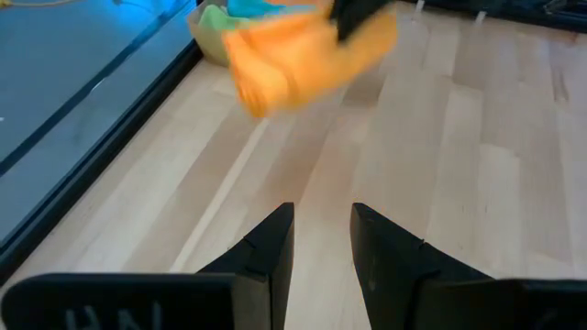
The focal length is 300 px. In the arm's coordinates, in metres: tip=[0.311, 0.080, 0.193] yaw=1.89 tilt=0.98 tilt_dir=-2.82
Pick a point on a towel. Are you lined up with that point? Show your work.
Towel: at (292, 62)
Where the gripper would land if lowered straight down: (307, 317)
Gap right in the picture ≈ -0.014 m
Gap up in the picture ≈ 0.162 m
Picture right, in the arm's axes = (cos(yaw), sin(yaw)) = (cos(1.89), sin(1.89)) = (-0.314, 0.949)
Picture up, in the arm's axes = (-sin(yaw), cos(yaw)) = (-0.949, -0.314)
Move = gap right × picture right + gap up × picture up = -0.014 × (-0.314, 0.949) + 0.162 × (-0.949, -0.314) = (-0.149, -0.064) m
Target = tip + move = (0.311, 0.080) + (-0.149, -0.064) = (0.162, 0.016) m
Length of the move = √((-0.149)² + (-0.064)²) = 0.162 m
Lined up (within 0.02 m)? 0.162 ≥ 0.02, so no
